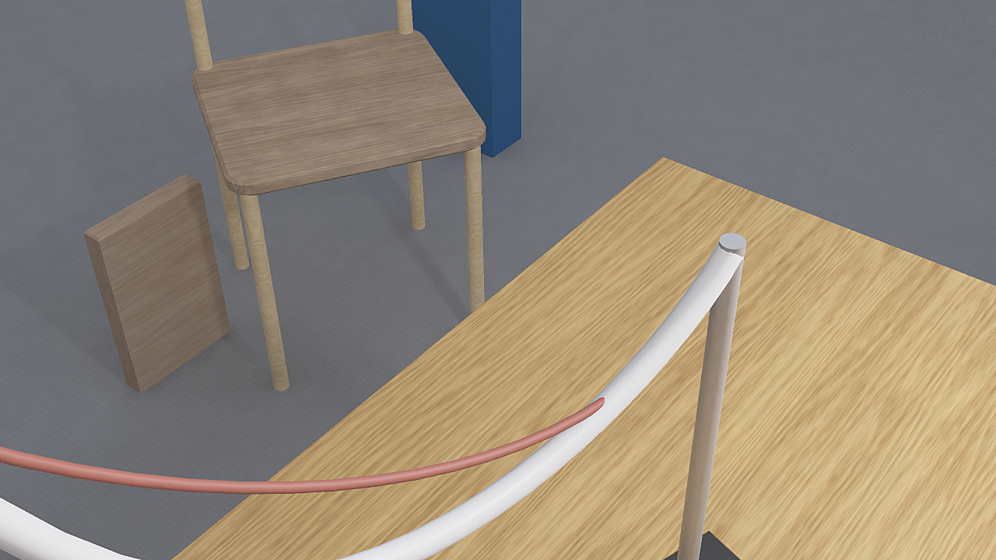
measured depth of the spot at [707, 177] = 1129 millimeters
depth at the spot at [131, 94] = 3003 millimeters
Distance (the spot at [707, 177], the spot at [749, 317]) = 203 millimeters
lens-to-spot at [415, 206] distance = 2505 millimeters
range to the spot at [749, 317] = 972 millimeters
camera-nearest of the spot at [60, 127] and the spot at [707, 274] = the spot at [707, 274]
